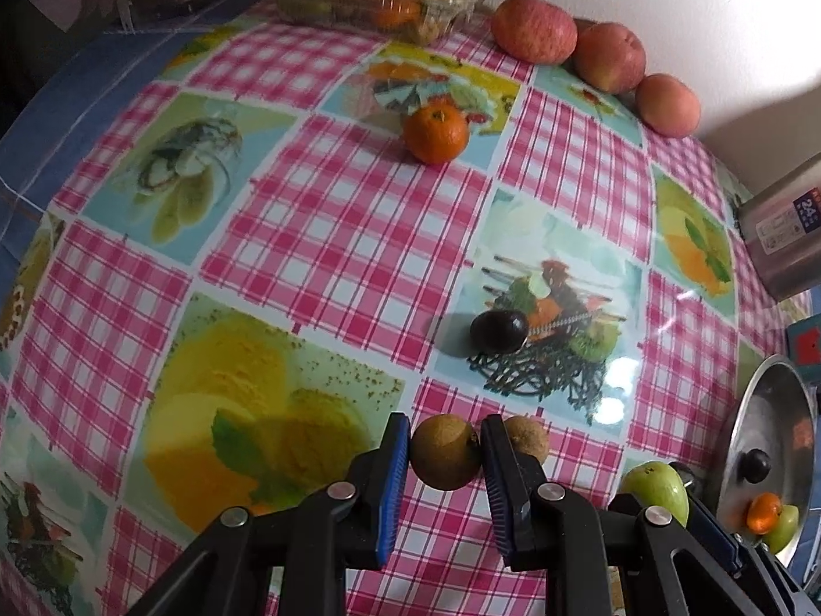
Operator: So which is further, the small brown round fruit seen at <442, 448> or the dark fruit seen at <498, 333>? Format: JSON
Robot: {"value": "dark fruit"}
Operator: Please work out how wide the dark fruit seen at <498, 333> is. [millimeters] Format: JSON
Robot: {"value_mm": 27}
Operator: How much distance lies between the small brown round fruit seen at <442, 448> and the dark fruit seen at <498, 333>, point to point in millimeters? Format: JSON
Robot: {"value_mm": 64}
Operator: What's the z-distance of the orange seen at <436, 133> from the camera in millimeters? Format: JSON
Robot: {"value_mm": 170}
